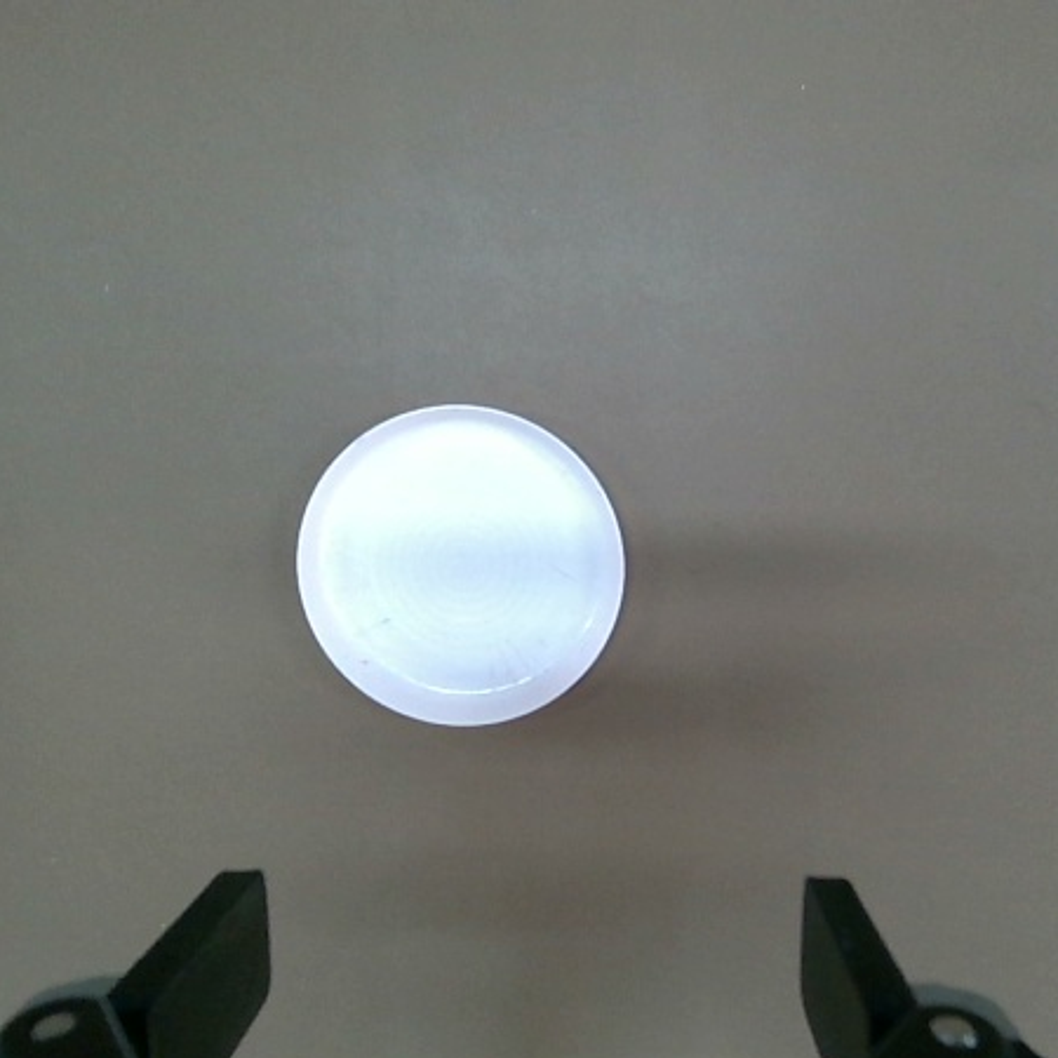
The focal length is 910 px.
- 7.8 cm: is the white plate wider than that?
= yep
